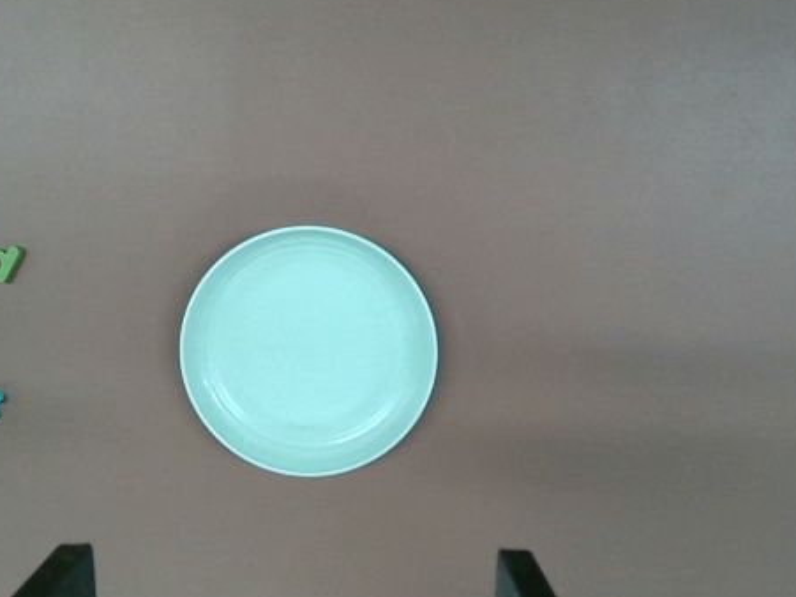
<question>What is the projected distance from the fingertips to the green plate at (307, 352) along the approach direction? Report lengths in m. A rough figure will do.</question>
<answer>0.38 m</answer>
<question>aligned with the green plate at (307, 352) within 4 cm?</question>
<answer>yes</answer>
